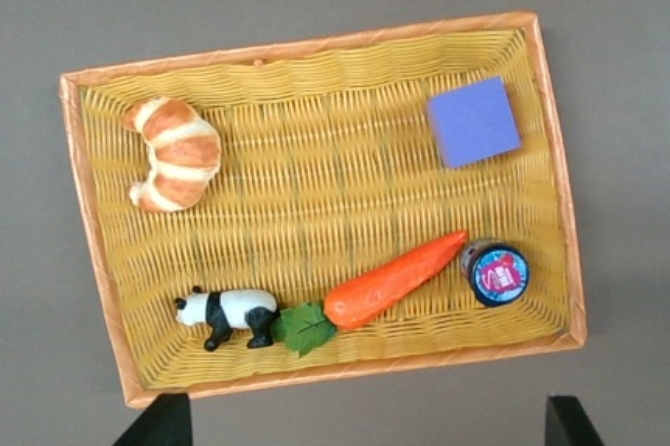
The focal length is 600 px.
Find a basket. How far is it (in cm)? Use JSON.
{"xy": [333, 182], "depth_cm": 55.3}
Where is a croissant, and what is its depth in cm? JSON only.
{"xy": [185, 143], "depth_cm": 50.1}
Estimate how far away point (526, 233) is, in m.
0.544
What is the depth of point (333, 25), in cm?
54.9
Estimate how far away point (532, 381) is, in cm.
57.4
